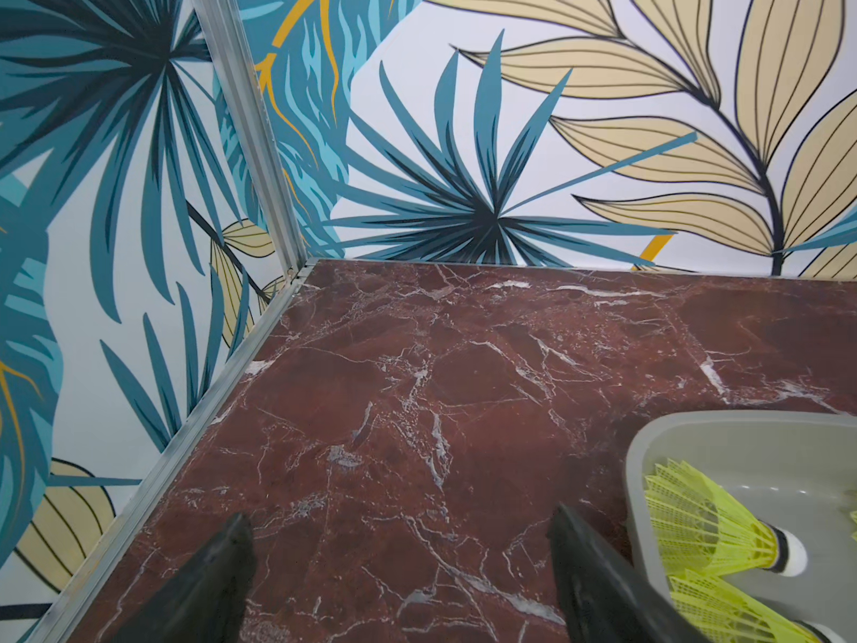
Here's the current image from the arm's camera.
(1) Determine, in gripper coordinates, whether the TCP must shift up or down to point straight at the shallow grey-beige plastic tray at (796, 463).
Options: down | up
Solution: down
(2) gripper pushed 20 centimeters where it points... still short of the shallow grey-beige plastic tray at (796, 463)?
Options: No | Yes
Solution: No
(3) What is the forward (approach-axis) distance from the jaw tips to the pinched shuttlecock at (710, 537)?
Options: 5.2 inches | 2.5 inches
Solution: 2.5 inches
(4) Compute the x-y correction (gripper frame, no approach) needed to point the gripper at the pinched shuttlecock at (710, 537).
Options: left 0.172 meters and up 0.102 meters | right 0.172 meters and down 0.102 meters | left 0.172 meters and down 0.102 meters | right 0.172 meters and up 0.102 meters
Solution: right 0.172 meters and down 0.102 meters
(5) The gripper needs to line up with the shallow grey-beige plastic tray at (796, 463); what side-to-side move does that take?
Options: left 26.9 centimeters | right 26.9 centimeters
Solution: right 26.9 centimeters
